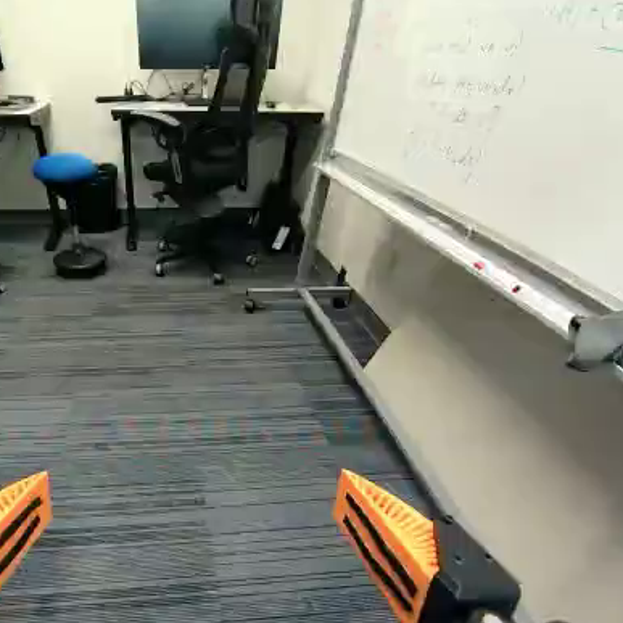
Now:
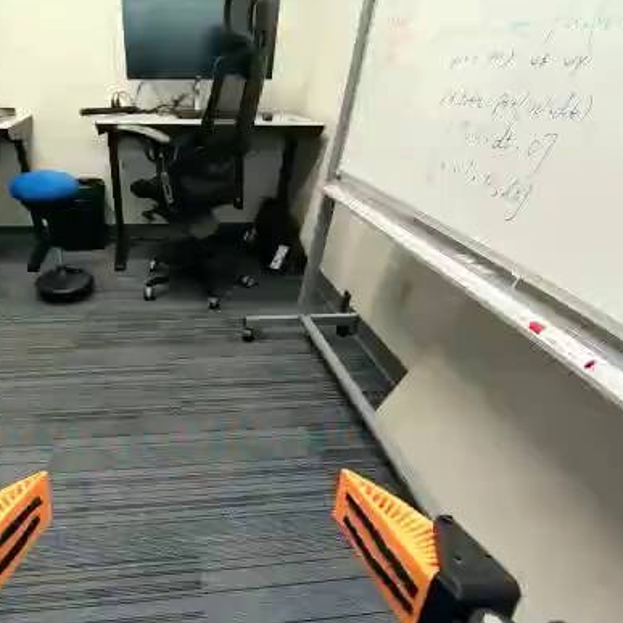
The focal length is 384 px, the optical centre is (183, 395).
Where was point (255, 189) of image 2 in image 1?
[259, 174]
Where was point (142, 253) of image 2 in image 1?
[152, 234]
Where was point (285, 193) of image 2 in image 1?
[288, 179]
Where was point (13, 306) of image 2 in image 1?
[33, 281]
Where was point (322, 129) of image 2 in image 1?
[322, 116]
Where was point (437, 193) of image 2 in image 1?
[411, 165]
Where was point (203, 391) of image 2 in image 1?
[208, 353]
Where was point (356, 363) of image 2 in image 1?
[349, 330]
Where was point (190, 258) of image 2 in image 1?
[197, 238]
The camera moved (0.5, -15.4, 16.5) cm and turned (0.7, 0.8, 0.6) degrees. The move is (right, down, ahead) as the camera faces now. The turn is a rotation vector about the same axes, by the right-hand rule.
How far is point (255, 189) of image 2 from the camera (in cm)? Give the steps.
Match in image 1: (259, 174)
Lens distortion: small
With the camera's turn undone = (259, 174) rotated by (-0.7, -0.8, -0.6) degrees = (251, 180)
Disparity in y = 180 − 189 = -9 px, too small to triangulate
Depth by eye ≈ 271.5 cm
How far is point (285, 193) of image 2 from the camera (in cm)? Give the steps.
Match in image 1: (288, 179)
Lens distortion: small
With the camera's turn undone = (288, 179) rotated by (-0.7, -0.8, -0.6) degrees = (279, 185)
Disparity in y = 185 − 193 = -8 px, too small to triangulate
Depth by eye ≈ 261.2 cm
